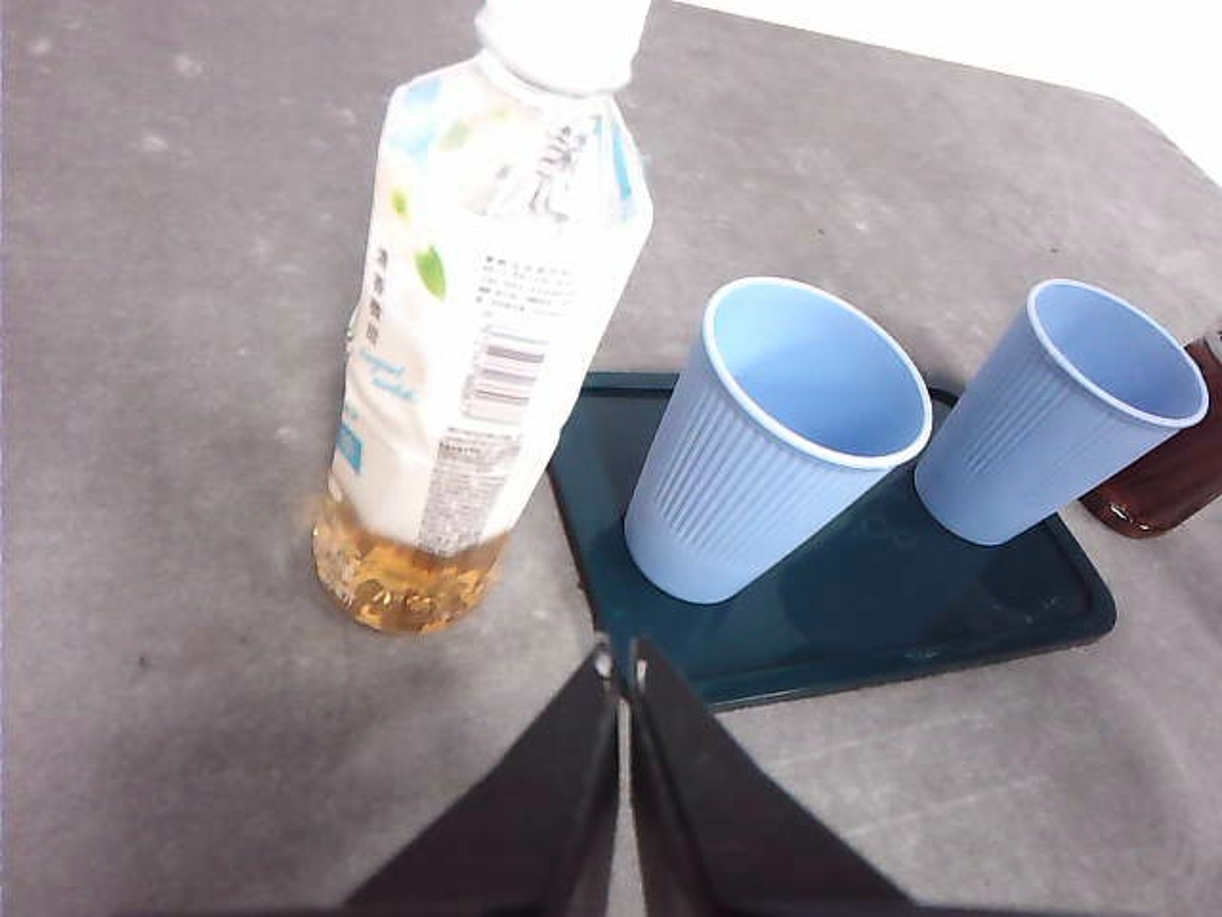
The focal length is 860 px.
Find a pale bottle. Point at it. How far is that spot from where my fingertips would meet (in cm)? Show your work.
Where the fingertips would meet: pixel (632, 668), depth ≈ 12.3 cm
Pale bottle: pixel (480, 325), depth ≈ 19.7 cm
Forward = object depth - fingertip depth = 19.7 - 12.3 = 7.4 cm
Right of the fingertips ≈ -3.4 cm
Down from the fingertips ≈ -6.0 cm
Total distance = √(forward² + right² + down²) = √(7.4² + (-3.4)² + (-6.0)²) = 10.1 cm
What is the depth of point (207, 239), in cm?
38.0
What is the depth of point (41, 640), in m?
0.258
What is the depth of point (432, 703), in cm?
28.7
